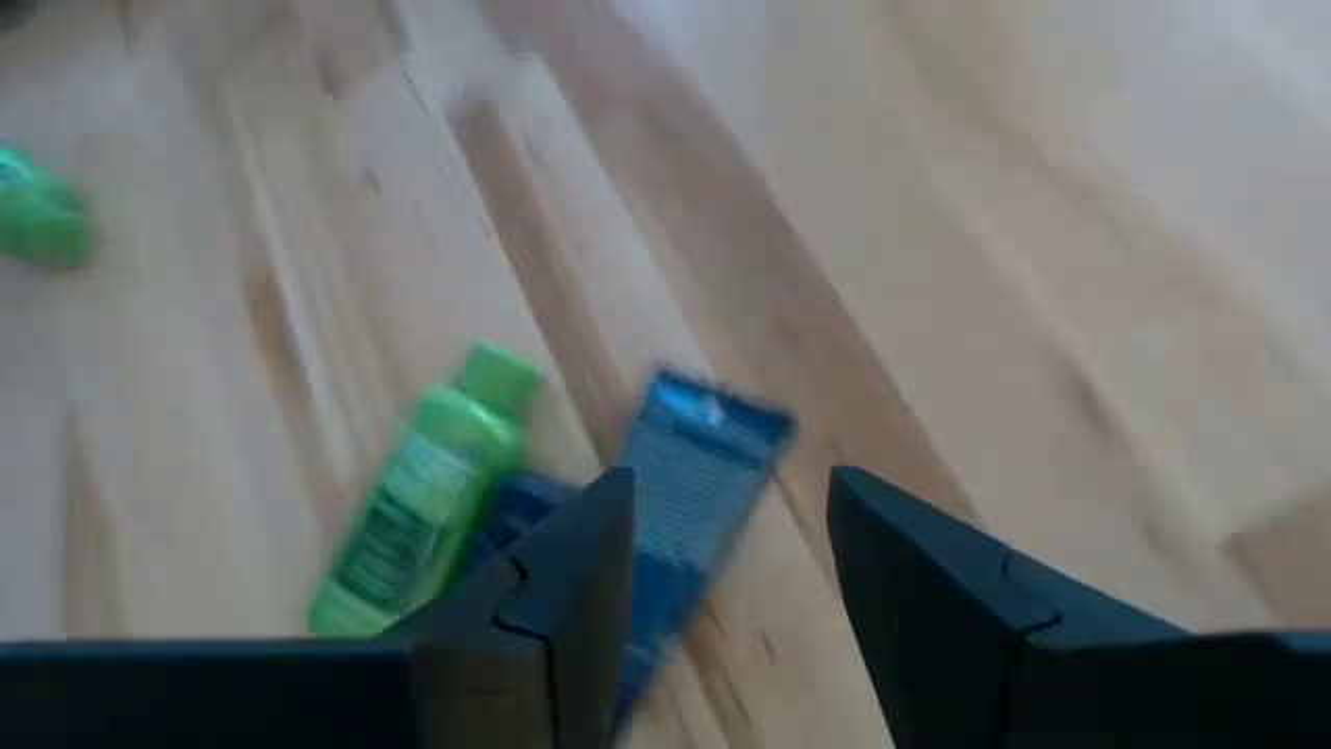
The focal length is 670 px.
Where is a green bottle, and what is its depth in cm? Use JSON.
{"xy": [460, 448], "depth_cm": 19.3}
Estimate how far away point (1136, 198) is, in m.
0.186
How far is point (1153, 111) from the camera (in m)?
0.191
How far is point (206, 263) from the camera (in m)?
0.268
